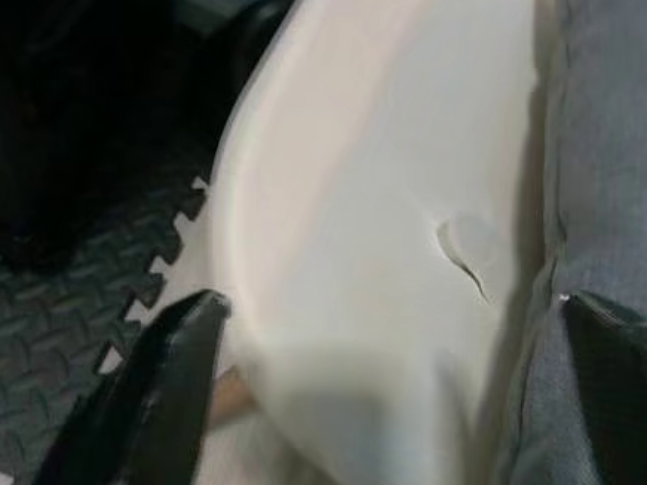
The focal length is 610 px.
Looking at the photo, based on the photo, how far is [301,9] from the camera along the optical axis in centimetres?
26.8

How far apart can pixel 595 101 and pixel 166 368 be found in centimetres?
23.6

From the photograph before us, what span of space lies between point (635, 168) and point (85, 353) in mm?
560

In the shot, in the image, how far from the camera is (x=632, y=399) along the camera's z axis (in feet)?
0.274

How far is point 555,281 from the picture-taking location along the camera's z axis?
0.690 ft

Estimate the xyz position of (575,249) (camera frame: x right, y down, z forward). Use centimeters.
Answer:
(9.3, 0.3, 21.8)

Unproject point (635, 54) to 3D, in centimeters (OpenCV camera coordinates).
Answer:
(14.1, -8.5, 26.3)

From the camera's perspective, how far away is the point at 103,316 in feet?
2.163

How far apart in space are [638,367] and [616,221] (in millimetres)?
147

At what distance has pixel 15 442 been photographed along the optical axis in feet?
1.879

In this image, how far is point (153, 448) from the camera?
0.257ft

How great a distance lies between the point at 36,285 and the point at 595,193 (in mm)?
591

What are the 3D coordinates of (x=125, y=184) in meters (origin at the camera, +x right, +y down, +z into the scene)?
(-0.255, -0.075, 0.797)

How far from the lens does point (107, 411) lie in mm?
75

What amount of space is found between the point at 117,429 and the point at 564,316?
8.0cm

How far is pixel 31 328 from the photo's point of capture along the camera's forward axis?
62.7 centimetres

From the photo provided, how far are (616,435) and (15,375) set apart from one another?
0.622 meters

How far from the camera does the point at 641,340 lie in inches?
3.39
